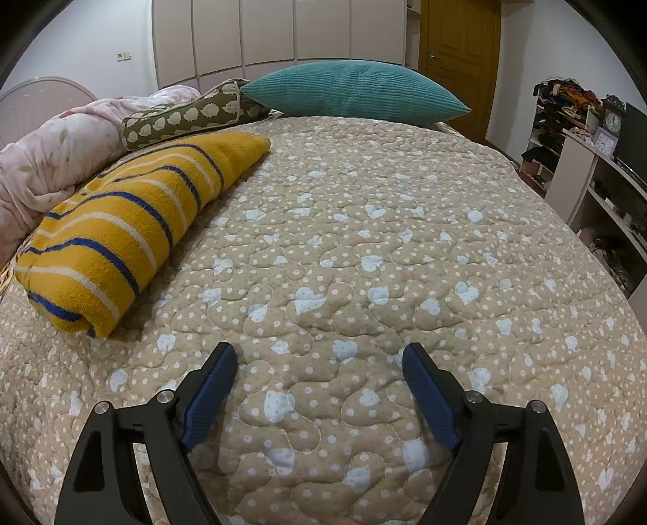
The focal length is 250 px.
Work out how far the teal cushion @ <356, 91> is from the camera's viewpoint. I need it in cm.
Its depth is about 34.0 cm.
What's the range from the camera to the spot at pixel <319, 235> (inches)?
About 6.7 in from the camera.
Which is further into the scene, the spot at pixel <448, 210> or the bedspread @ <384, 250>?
It would be the spot at pixel <448, 210>.
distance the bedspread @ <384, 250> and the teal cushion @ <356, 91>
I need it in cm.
About 36.0 cm, straight-line.
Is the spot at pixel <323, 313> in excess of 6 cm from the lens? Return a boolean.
true
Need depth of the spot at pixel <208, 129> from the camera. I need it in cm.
About 45.9 cm.
